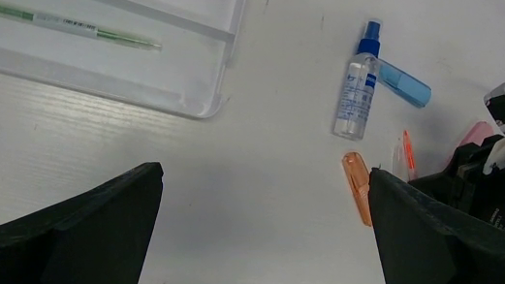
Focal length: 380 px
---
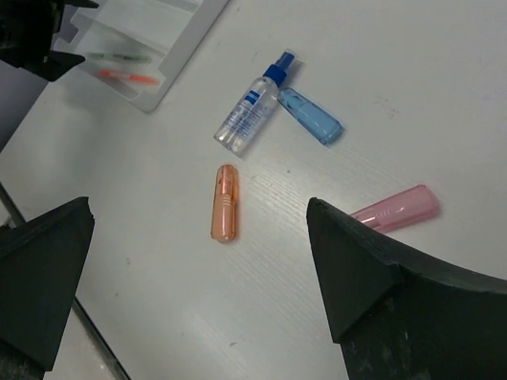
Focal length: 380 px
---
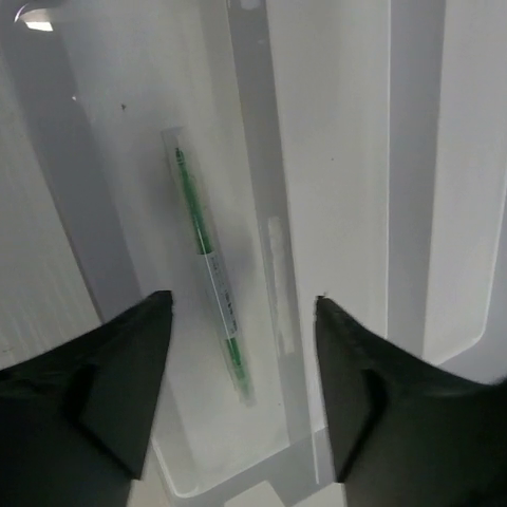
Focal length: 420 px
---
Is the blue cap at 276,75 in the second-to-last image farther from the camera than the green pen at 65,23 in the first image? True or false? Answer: true
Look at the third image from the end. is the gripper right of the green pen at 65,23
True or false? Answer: true
